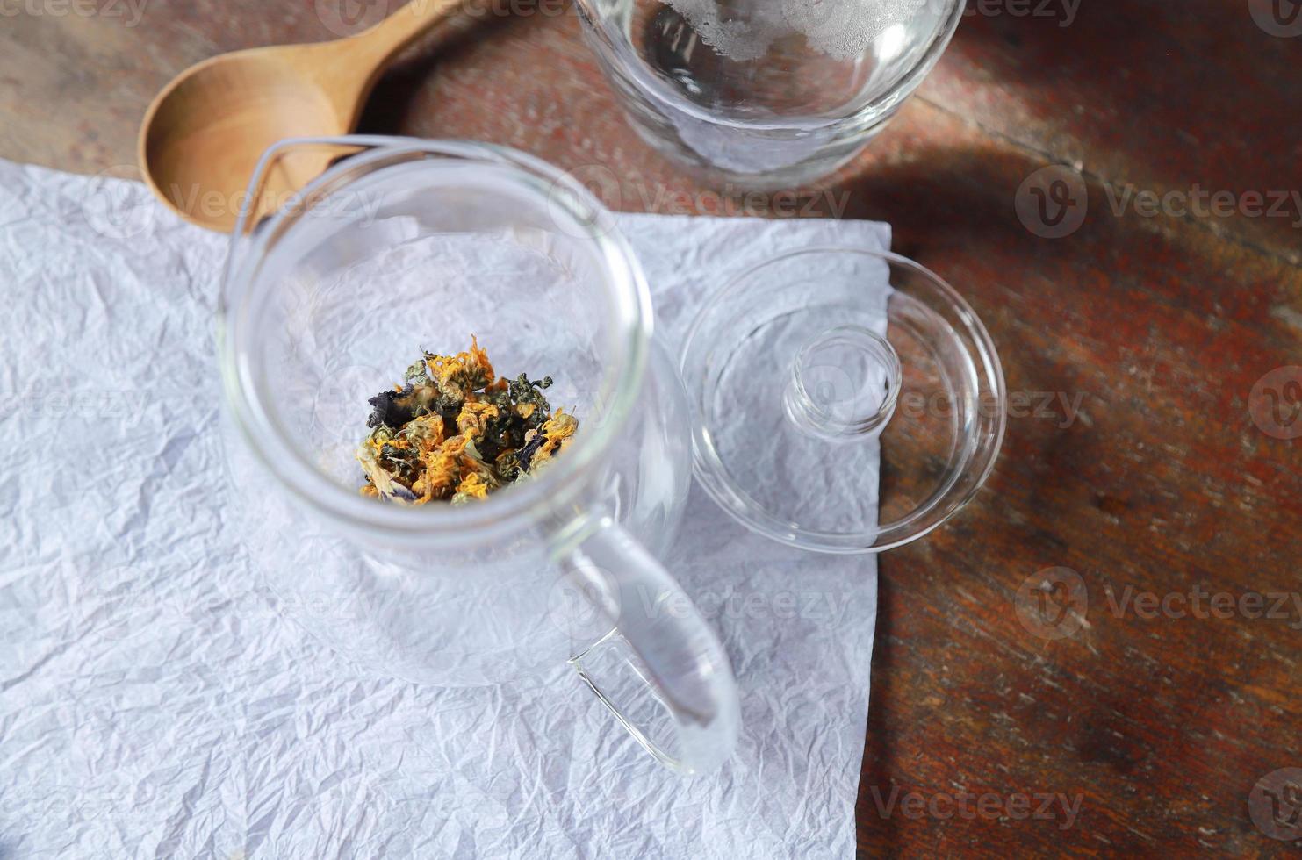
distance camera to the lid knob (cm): 36.2
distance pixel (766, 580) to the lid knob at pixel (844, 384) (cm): 5.1
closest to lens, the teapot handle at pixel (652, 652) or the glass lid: teapot handle
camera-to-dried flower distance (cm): 32.3
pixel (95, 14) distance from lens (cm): 37.4
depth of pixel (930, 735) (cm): 35.2
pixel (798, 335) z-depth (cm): 37.1
